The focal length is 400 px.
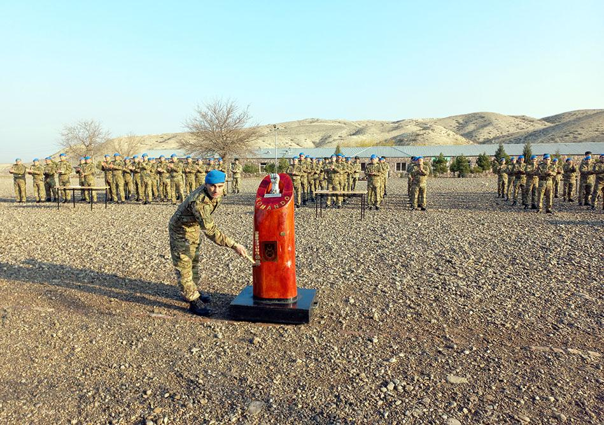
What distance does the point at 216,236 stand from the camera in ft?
15.3

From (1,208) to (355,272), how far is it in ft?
53.5

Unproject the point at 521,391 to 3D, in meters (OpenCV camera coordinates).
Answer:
(1.81, 1.48, 3.28)

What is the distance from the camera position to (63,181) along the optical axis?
17375 millimetres

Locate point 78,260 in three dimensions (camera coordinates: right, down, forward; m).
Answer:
(-4.25, 0.92, 7.54)

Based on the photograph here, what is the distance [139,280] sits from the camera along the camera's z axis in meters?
6.32

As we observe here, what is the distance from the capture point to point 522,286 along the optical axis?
5891mm

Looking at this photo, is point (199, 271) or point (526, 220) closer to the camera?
point (199, 271)

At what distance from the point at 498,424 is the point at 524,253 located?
582cm

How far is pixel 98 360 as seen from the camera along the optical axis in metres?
3.81

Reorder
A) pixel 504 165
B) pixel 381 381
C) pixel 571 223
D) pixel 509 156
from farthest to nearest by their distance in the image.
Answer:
pixel 509 156, pixel 504 165, pixel 571 223, pixel 381 381

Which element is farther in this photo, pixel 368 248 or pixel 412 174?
pixel 412 174

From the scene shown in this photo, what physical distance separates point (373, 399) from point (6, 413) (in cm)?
281

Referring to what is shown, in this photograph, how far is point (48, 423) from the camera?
2.86 metres

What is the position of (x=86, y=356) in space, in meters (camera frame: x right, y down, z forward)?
(-2.12, 1.42, 3.90)

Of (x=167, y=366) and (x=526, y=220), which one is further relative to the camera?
(x=526, y=220)

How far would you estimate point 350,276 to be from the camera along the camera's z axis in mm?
6484

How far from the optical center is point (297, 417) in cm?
296

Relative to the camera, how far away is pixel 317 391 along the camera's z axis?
10.8ft

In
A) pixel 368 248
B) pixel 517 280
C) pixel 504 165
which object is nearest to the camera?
pixel 517 280

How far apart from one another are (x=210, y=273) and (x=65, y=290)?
6.98 ft

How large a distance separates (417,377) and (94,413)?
2.63 metres

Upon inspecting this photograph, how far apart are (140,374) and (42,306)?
8.70ft
